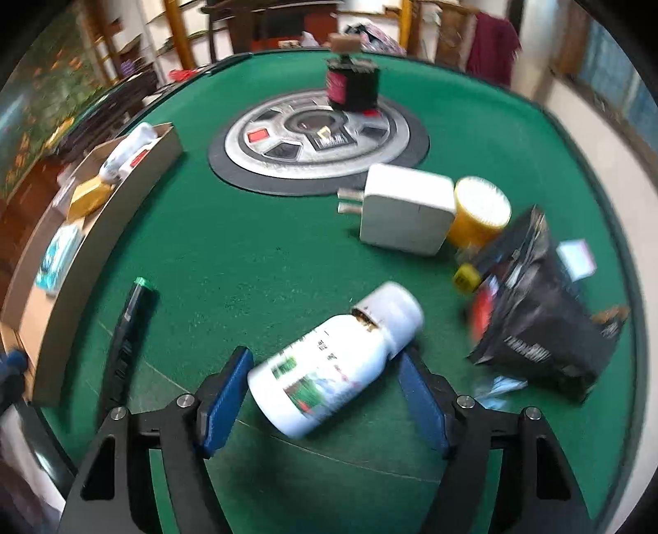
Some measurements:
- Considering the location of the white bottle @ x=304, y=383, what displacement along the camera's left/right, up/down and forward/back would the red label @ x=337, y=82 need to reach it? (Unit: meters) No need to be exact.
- Left: 0.02 meters; down: 0.24 meters; back: 0.10 meters
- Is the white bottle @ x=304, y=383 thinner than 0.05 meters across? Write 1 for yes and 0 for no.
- 1
